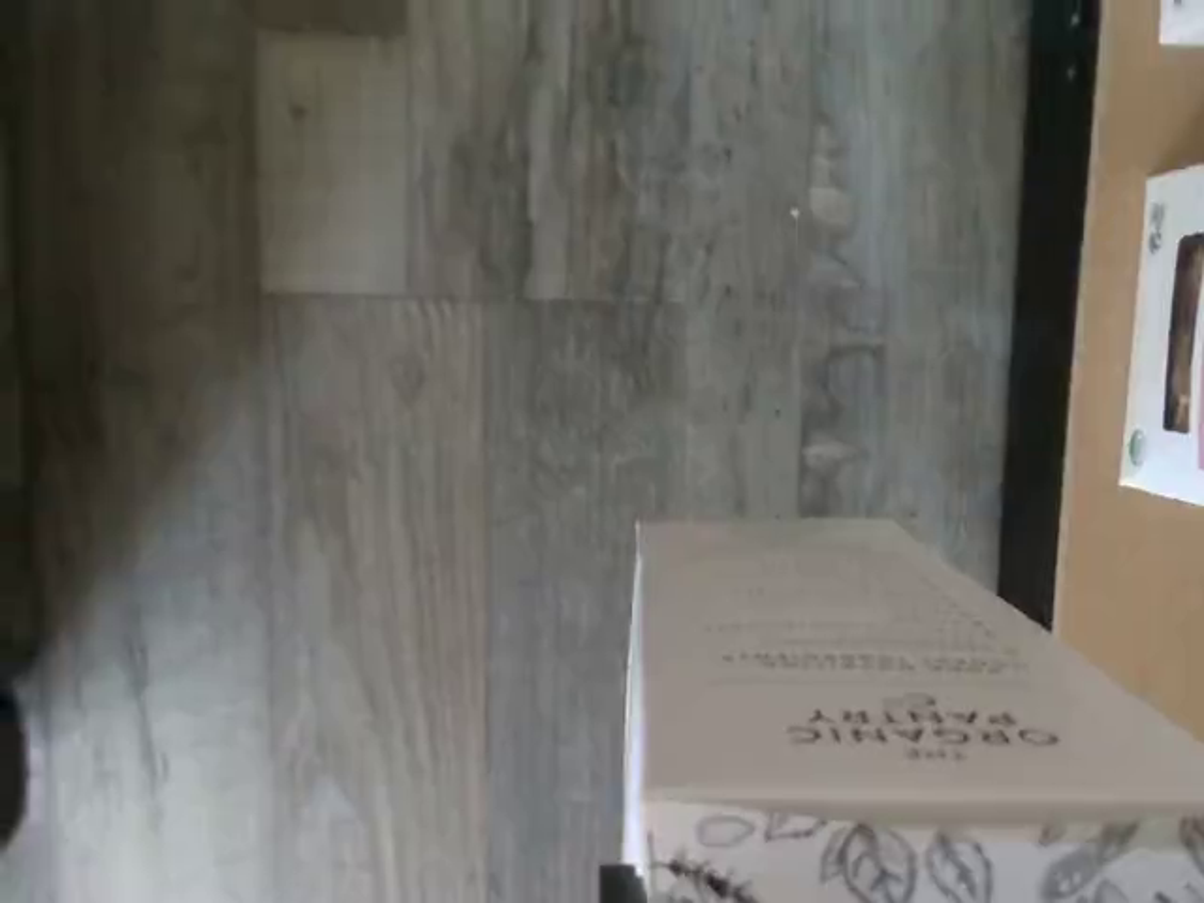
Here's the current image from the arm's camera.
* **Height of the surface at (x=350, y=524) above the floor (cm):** 0.0
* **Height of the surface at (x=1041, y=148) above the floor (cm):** 1.5
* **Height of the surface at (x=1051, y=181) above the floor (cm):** 3.0
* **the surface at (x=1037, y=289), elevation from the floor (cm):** 2.2
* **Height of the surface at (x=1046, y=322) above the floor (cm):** 3.4
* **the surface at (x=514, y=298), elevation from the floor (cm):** 0.0
